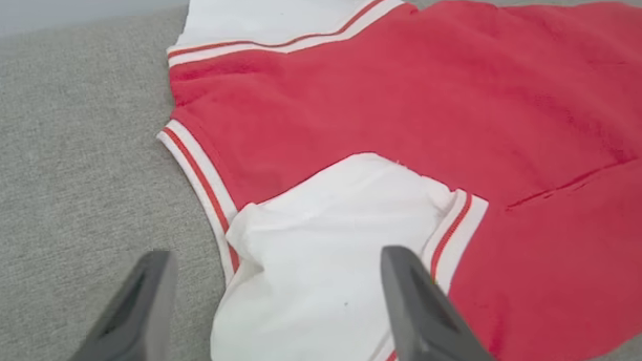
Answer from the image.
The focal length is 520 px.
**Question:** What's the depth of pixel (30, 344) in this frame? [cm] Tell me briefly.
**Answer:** Somewhere near 21.7 cm.

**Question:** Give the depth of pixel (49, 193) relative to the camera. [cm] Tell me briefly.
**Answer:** About 26.1 cm.

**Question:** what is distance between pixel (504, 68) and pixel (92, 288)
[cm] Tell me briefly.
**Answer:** My estimate is 26.6 cm.

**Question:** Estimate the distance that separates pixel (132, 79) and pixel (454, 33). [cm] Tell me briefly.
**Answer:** 20.7 cm or so.

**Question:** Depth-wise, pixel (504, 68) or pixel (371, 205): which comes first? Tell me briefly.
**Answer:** Looks like pixel (371, 205).

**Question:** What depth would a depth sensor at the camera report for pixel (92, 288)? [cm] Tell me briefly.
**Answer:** Around 23.5 cm.

